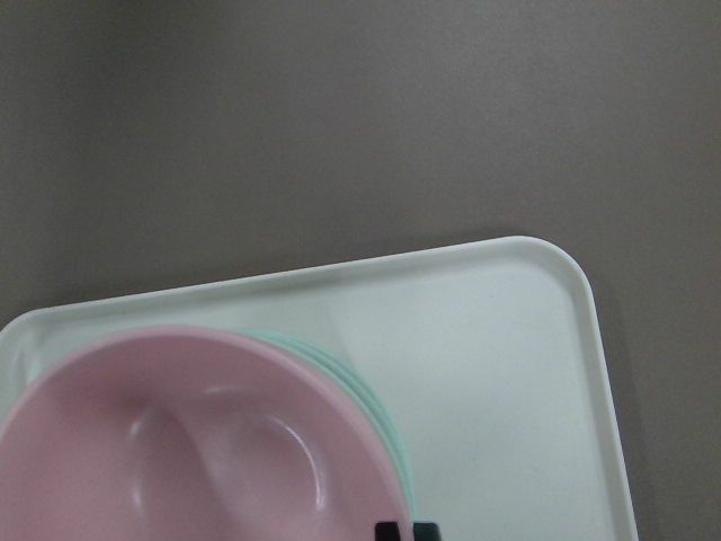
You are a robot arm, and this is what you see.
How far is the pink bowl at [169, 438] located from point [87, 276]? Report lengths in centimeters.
10.3 cm
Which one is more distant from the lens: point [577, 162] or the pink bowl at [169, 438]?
Point [577, 162]
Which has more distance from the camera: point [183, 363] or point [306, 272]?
Point [306, 272]
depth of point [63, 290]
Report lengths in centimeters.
27.1 cm
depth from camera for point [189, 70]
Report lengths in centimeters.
27.6 cm
